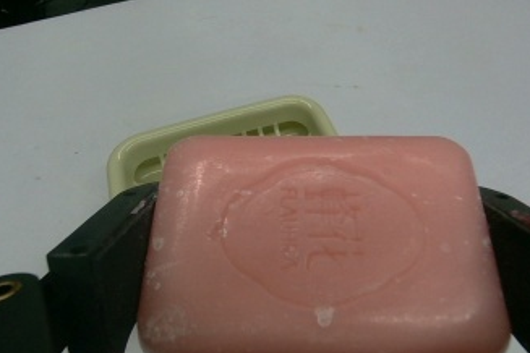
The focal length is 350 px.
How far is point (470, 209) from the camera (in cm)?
7.8
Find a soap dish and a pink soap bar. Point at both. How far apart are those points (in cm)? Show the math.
Soap dish: pixel (287, 115), depth ≈ 20.7 cm
Pink soap bar: pixel (320, 264), depth ≈ 7.2 cm
Difference in the image plane ≈ 5.6 cm
Depth difference = 20.7 − 7.2 = 13.5 cm
Distance = √(difference in the image plane² + depth difference²) = √(5.6² + 13.5²) = 14.6 cm
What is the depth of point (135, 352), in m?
0.162
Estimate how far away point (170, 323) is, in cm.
6.9
